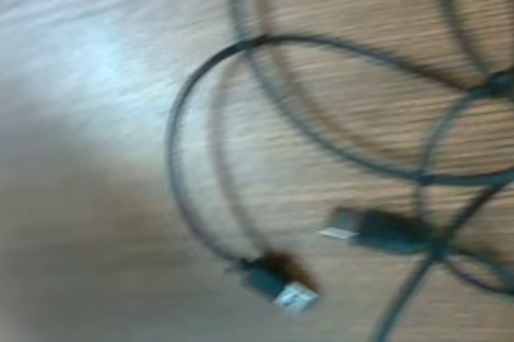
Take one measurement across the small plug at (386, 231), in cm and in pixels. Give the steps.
True span ~ 4.2 cm
Opposite edges: (329, 218), (428, 241)
Apparent span = sqrt((428 - 329)**2 + (241 - 218)**2) = 102 px
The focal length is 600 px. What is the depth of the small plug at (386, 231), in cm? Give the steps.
Depth = focal length * true span / apparent span = 600 * 4.2 / 102 = 24.7 cm
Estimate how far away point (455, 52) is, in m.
0.23
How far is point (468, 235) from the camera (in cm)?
23.9
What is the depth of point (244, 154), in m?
0.26
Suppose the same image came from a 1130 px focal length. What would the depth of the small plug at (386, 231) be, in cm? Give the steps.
Depth = focal length * true span / apparent span = 1130 * 4.2 / 102 = 46.5 cm
